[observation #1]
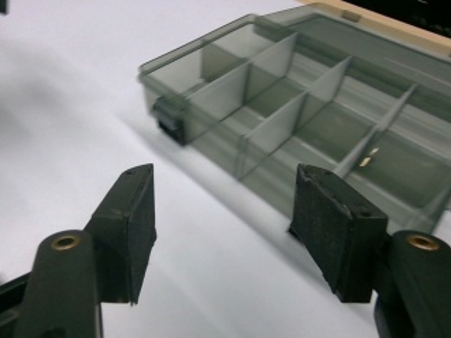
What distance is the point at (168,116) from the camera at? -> 20.1 cm.
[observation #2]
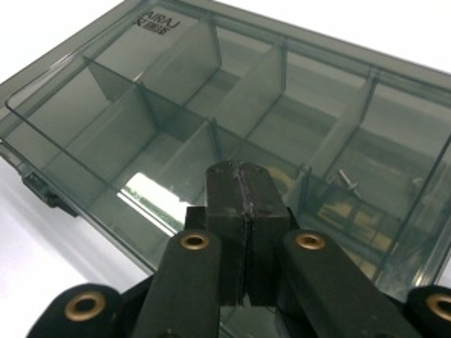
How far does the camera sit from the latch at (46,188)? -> 15.4 cm.
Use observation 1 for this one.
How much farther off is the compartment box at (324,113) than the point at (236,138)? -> 2.8 cm.
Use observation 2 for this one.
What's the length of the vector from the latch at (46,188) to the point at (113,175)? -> 4.0 cm.
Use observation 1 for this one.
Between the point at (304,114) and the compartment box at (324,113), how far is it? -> 1.6 cm.
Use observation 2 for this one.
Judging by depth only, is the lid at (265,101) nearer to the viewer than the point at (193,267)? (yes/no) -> No.
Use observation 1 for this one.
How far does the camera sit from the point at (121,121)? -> 23.4 cm.
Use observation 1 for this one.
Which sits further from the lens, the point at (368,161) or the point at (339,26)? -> The point at (339,26).
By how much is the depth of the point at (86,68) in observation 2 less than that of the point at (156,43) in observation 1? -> 11.8 cm.
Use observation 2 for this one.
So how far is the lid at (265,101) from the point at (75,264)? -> 13.5 cm.
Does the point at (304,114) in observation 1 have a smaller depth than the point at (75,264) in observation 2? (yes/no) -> No.
